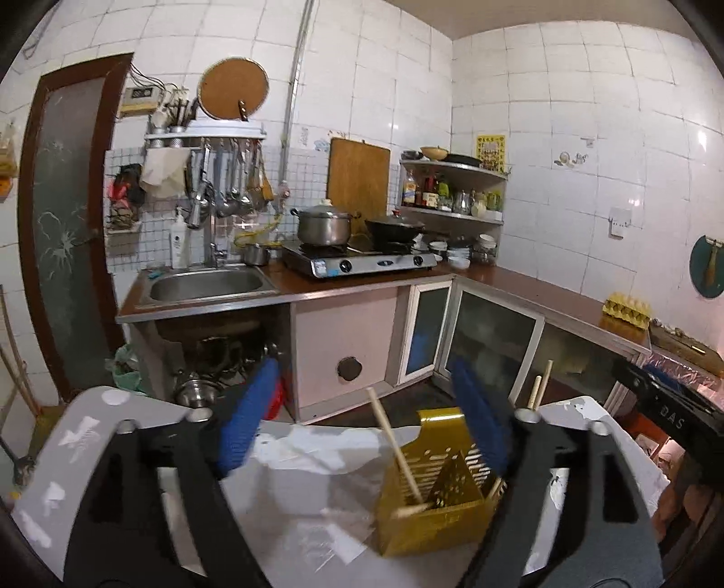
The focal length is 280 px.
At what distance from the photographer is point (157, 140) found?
844 millimetres

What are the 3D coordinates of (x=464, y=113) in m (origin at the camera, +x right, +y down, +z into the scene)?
(0.809, -1.382, 1.792)

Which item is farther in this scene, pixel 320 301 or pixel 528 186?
pixel 528 186

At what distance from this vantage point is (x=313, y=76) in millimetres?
1219

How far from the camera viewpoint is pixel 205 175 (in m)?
1.053

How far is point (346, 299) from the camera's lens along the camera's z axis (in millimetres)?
1143

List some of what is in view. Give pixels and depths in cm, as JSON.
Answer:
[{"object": "yellow holder", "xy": [435, 511], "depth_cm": 15.8}]

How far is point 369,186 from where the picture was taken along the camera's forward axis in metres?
1.631

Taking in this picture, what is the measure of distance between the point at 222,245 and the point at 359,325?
756 millimetres

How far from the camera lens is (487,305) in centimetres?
131.7

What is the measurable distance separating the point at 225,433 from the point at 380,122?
1.862 metres

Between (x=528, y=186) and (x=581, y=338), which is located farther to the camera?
(x=528, y=186)

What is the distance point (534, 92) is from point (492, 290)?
145.1 cm

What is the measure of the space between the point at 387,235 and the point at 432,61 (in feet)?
5.254

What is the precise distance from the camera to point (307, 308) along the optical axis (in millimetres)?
1038

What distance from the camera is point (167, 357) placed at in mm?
1160

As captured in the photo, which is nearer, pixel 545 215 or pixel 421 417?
pixel 421 417

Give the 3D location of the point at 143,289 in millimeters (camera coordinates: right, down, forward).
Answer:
(-823, 6, 815)
